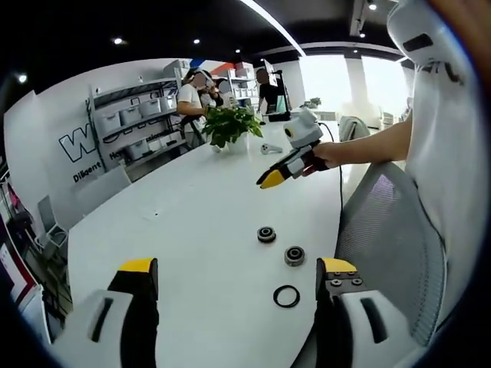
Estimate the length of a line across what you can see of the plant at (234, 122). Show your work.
True span ≈ 32.4 cm
Opposite edges: (202, 132), (255, 117)
Span in pixels = √((255 - 202)² + (132 - 117)²) = 55 px
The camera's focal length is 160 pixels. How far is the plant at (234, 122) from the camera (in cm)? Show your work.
Depth = focal length × true span / span in pixels = 160 × 32.4 / 55 = 94.3 cm
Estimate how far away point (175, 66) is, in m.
2.025
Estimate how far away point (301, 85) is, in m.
4.429
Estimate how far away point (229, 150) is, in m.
1.115
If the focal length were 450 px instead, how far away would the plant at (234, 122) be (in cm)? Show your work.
Depth = focal length × true span / span in pixels = 450 × 32.4 / 55 = 265.1 cm
